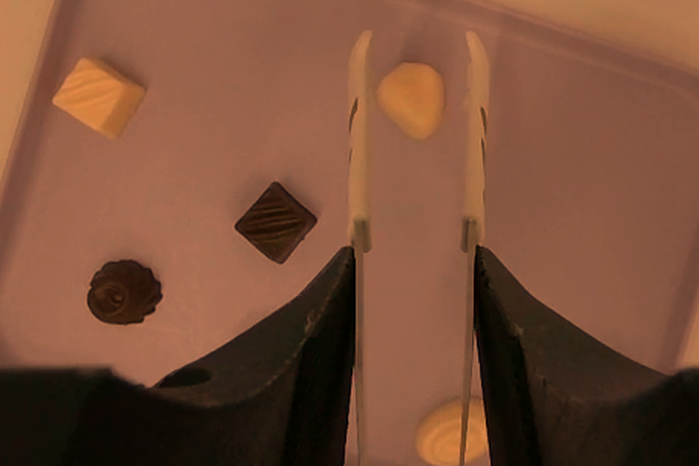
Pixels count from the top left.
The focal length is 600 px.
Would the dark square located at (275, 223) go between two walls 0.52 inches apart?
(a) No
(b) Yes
(a)
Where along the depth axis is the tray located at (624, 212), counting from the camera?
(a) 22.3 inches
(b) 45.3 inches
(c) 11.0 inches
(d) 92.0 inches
(c)
